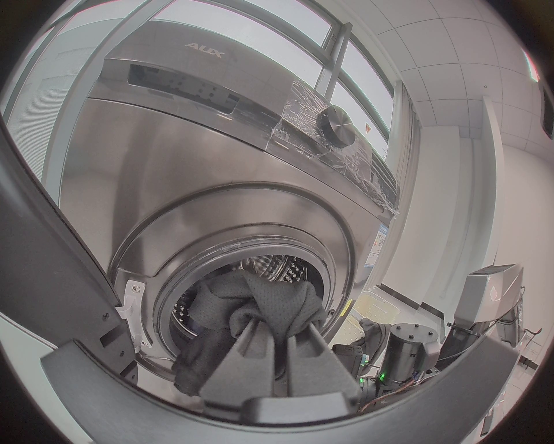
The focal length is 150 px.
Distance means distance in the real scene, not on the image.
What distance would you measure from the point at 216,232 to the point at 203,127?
109 mm

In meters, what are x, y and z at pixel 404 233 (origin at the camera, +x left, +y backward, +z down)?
(-1.911, -1.805, 0.195)

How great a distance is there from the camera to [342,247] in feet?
0.868

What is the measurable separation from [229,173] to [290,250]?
0.410ft

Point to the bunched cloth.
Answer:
(270, 301)

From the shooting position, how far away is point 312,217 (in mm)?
214

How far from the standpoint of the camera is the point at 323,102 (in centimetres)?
17.0

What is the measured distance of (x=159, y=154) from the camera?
108mm

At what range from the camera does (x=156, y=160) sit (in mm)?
108

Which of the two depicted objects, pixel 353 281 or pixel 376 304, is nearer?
pixel 353 281

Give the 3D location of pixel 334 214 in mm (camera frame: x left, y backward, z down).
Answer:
(-91, -225, -10)

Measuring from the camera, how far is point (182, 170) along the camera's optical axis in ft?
0.397

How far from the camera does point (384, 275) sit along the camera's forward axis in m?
1.939

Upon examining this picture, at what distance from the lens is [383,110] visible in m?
1.339

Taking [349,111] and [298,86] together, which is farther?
[349,111]

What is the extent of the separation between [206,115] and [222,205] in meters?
0.092

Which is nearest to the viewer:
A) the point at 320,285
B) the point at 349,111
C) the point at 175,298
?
the point at 175,298

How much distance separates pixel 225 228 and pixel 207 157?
0.077 meters
